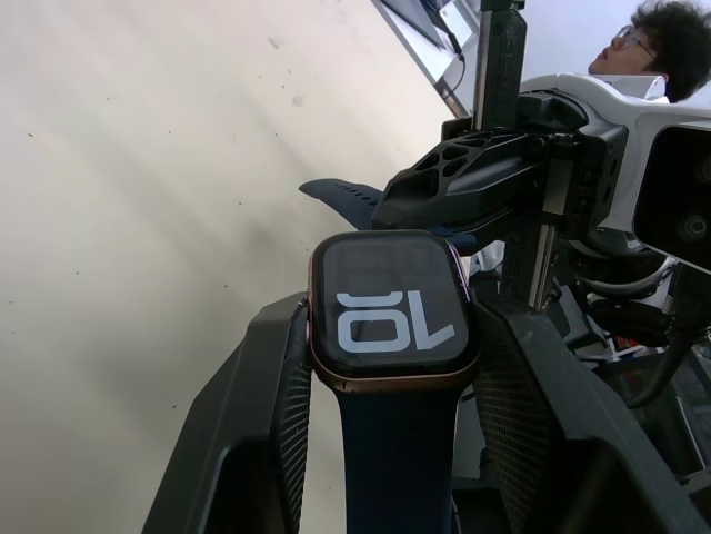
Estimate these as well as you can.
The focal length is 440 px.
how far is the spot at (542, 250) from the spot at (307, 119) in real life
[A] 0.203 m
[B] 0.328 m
[A]
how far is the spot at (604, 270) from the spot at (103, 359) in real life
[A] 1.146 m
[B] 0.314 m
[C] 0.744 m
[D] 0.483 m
[B]
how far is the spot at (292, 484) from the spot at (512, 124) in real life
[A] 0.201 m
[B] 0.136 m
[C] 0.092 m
[B]
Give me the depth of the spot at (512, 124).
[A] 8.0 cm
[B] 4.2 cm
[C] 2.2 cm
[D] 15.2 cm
[D]
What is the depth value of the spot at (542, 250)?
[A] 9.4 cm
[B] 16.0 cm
[B]
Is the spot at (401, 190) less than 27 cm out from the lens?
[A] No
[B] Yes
[B]
